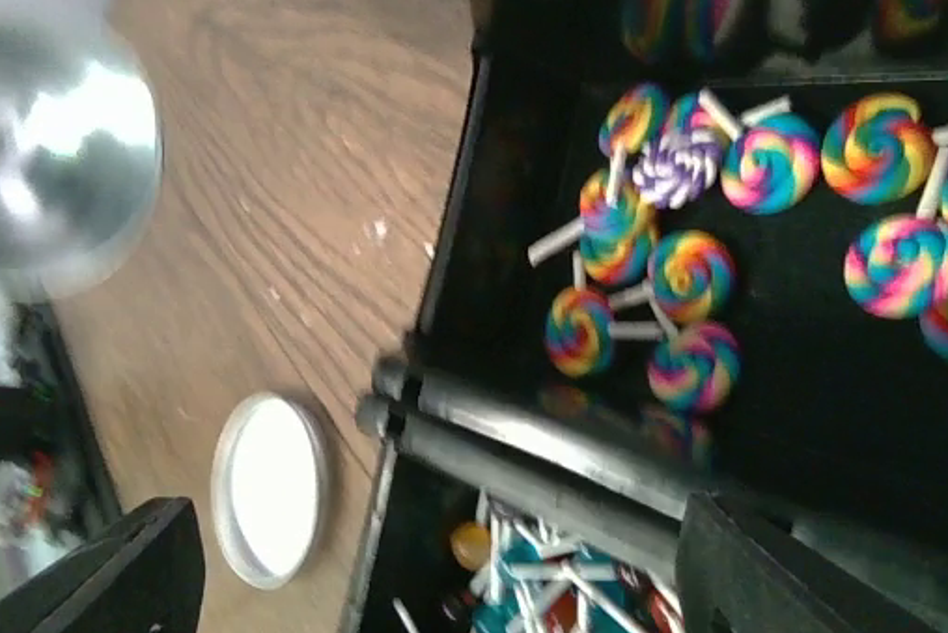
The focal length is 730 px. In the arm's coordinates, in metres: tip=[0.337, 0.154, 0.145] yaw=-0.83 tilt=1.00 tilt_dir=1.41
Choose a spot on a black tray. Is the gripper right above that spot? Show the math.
Black tray: at (851, 424)
Where the gripper would land: (643, 527)
Gap right in the picture ≈ 0.017 m
Gap up in the picture ≈ 0.023 m
Picture right, in the arm's axes = (cos(yaw), sin(yaw)) = (cos(-0.83), sin(-0.83)) = (0.675, -0.738)
Picture up, in the arm's axes = (-sin(yaw), cos(yaw)) = (0.738, 0.675)
Move = gap right · picture right + gap up · picture up = 0.017 · (0.675, -0.738) + 0.023 · (0.738, 0.675) = (0.028, 0.003) m
New position = tip + move = (0.337, 0.154) + (0.028, 0.003) = (0.365, 0.157) m
Distance to move = √(0.028² + 0.003²) = 0.028 m
Lined up (within 0.02 m)? 0.028 ≥ 0.02, so no
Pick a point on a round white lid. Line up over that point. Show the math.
Round white lid: at (271, 458)
Where the gripper would land: (643, 527)
Gap right in the picture ≈ -0.241 m
Gap up in the picture ≈ 0.021 m
Picture right, in the arm's axes = (cos(yaw), sin(yaw)) = (cos(-0.83), sin(-0.83)) = (0.675, -0.738)
Picture up, in the arm's axes = (-sin(yaw), cos(yaw)) = (0.738, 0.675)
Move = gap right · picture right + gap up · picture up = -0.241 · (0.675, -0.738) + 0.021 · (0.738, 0.675) = (-0.147, 0.192) m
New position = tip + move = (0.337, 0.154) + (-0.147, 0.192) = (0.190, 0.346) m
Distance to move = √((-0.147)² + 0.192²) = 0.242 m
Lined up before the move (within 0.02 m)? 0.242 ≥ 0.02, so no
